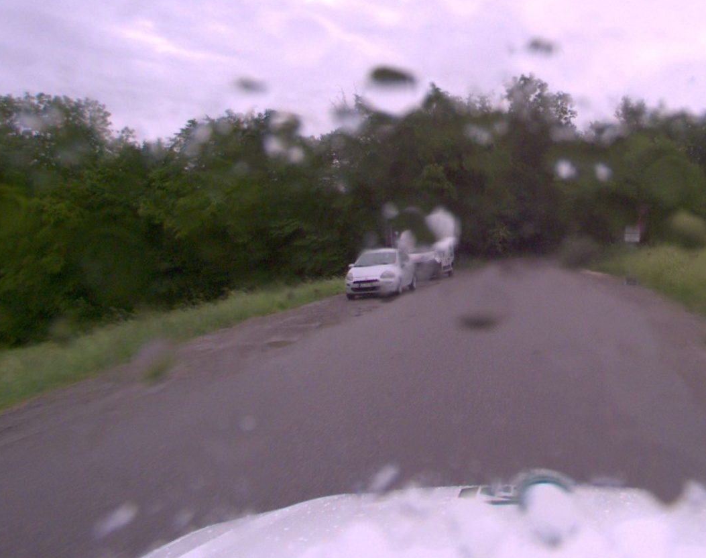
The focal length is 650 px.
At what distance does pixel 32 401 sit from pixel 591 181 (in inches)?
1349

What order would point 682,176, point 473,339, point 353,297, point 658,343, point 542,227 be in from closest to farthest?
point 658,343, point 473,339, point 353,297, point 682,176, point 542,227

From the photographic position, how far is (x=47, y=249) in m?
57.9

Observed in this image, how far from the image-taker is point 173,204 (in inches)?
2117

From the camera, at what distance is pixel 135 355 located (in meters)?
11.3

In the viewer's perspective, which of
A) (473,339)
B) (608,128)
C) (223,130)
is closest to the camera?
(473,339)

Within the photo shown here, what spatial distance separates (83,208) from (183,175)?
12446 millimetres

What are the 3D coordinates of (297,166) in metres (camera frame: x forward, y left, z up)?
(51.91, 3.82, 8.58)

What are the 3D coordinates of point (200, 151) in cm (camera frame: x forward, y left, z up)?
(5281, 1092, 966)

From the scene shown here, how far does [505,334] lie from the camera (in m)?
10.1

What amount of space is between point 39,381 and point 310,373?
3975 millimetres

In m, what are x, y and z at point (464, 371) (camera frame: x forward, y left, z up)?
(7.33, -1.30, -1.03)

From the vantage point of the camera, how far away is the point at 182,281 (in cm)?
5351

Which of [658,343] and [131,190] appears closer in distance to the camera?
[658,343]

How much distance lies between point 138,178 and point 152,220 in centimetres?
499

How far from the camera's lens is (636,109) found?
201 feet

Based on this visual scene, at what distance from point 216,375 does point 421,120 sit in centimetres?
4134

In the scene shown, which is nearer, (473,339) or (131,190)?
(473,339)

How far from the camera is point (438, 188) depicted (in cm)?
4565

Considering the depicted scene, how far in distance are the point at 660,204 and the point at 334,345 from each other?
3059cm

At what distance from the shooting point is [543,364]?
24.4 feet

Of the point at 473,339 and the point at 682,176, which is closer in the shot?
the point at 473,339

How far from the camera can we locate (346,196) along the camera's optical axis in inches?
1944
